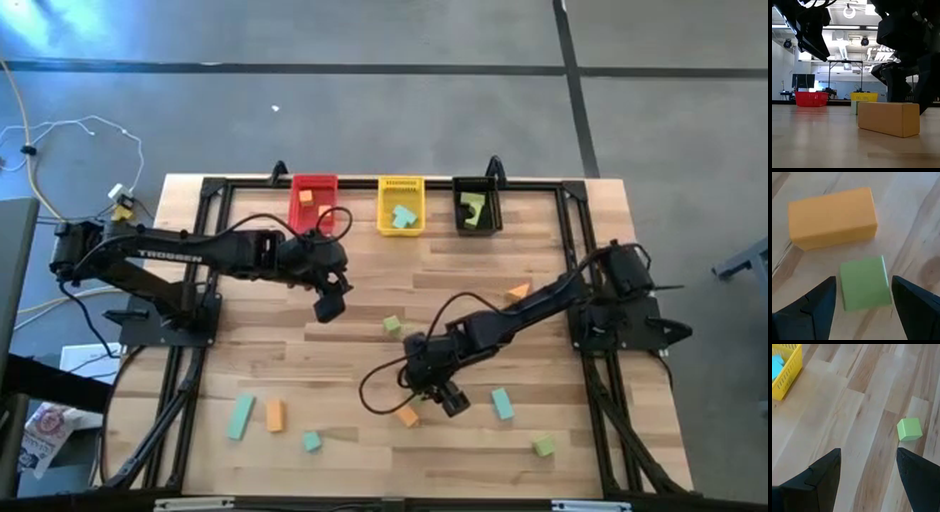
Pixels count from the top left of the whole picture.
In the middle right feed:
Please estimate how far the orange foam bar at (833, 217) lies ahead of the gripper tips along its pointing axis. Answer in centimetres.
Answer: 1.1 centimetres.
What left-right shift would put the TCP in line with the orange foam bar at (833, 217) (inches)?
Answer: Estimate: 0.9 inches left.
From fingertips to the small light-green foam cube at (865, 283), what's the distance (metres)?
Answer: I estimate 0.014 metres.
